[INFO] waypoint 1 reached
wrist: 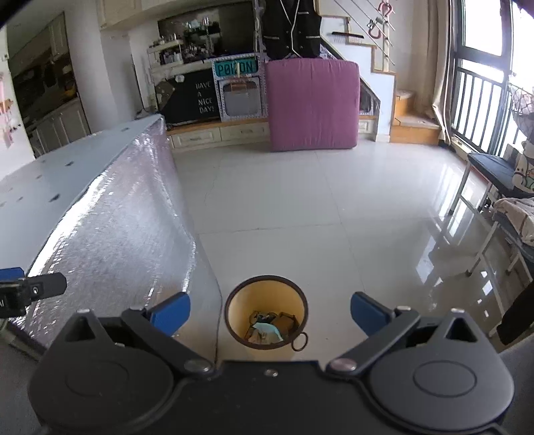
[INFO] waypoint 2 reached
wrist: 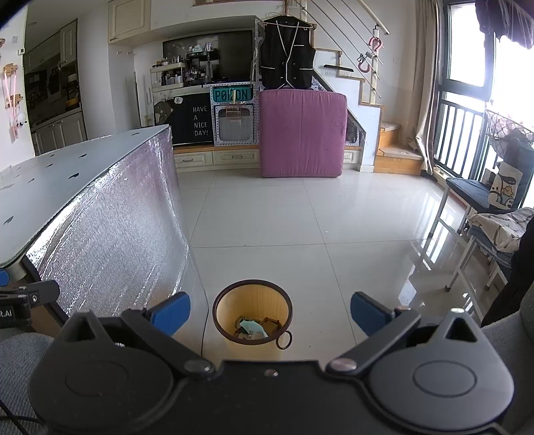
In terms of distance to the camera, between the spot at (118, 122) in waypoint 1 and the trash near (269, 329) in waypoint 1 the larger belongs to the spot at (118, 122) in waypoint 1.
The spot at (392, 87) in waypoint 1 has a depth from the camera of 1.75 m.
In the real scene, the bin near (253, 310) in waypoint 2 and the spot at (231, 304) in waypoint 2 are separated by 0.10 m, point to point.
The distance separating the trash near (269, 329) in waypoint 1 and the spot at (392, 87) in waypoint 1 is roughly 2.17 m.
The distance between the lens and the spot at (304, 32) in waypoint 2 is 1.55 m.
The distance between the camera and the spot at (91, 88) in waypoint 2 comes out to 1.68 m.
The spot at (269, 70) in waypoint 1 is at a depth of 1.57 m.
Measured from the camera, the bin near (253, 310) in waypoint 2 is 0.89 m away.
